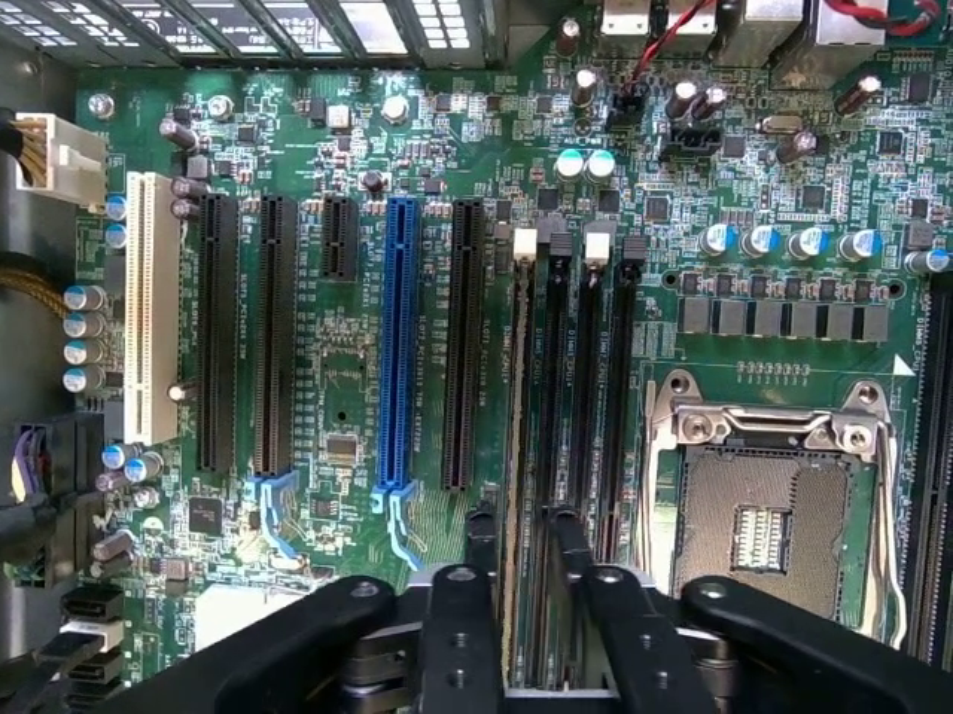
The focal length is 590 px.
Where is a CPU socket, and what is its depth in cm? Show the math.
Location: (767, 521)
Opposite edges: (679, 513), (841, 537)
Span in pixels = √((841 - 679)² + (537 - 513)²) = 164 px
True span ≈ 5.0 cm
Depth = focal length × true span / span in pixels = 590 × 5.0 / 164 = 18.0 cm
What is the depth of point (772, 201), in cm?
17.7
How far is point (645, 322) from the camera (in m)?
0.182
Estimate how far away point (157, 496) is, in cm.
20.1
